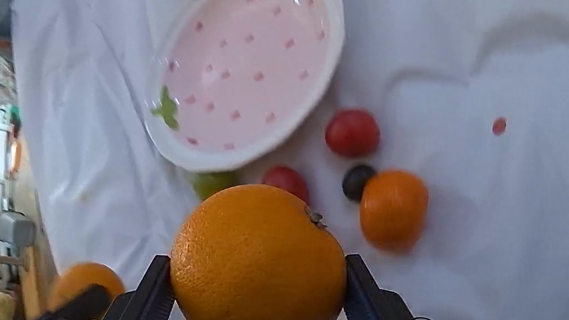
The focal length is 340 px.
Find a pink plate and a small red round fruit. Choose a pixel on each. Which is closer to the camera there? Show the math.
Pink plate: pixel (247, 59), depth ≈ 27.9 cm
Small red round fruit: pixel (281, 175), depth ≈ 21.7 cm
Depths: 21.7 < 27.9
Closer: small red round fruit
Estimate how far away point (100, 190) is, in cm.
32.3
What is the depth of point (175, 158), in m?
0.27
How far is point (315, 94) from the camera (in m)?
0.21
